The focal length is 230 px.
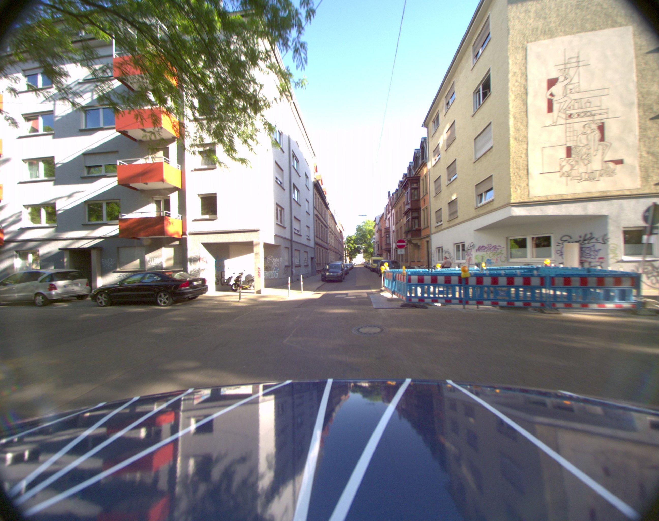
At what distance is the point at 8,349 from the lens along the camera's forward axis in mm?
5510

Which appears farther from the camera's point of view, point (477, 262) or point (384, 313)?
point (477, 262)

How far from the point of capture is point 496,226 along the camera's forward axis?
1159cm

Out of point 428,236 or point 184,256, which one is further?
point 428,236

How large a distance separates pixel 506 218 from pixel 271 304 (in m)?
11.5

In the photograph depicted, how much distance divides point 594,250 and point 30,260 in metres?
31.3

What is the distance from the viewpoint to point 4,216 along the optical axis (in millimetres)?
14179

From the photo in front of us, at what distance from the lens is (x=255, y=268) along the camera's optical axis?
580 inches

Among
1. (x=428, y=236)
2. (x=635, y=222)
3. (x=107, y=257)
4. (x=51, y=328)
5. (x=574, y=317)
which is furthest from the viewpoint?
(x=428, y=236)

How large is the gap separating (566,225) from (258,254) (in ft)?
47.9

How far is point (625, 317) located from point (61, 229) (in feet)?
82.5

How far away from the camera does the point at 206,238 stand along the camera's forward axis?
1261 cm

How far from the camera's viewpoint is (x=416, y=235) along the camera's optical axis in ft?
82.8

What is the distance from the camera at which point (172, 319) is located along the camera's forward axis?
7878mm

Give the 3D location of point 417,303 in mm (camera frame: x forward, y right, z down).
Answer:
(9866, 3708, 1726)

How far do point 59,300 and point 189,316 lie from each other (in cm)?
735

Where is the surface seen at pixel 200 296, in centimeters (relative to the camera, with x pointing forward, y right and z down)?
(1008, -566, 145)

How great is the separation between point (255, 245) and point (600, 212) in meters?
16.8

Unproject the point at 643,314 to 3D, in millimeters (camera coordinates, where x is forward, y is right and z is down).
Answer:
(6147, 8296, 1369)

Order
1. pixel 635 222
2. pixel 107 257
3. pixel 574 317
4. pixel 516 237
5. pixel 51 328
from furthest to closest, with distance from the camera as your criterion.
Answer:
pixel 107 257
pixel 516 237
pixel 635 222
pixel 51 328
pixel 574 317

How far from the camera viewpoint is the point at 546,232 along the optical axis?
439 inches

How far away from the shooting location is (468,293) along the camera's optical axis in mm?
6937

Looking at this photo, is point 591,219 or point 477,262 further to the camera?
point 477,262
